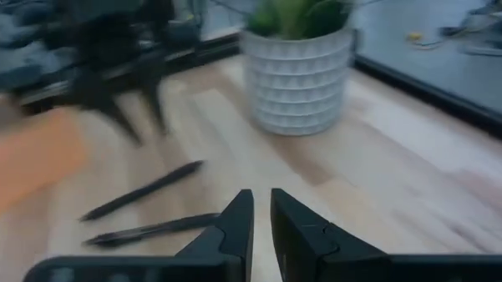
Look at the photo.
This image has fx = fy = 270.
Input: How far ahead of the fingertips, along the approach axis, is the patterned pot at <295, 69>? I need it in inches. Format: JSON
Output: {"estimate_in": 8.2}
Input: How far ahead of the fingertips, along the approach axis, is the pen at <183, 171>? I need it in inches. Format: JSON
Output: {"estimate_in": 7.8}
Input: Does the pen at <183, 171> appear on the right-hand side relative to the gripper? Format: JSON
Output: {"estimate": false}
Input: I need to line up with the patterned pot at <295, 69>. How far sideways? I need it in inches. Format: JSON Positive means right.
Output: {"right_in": 2.1}
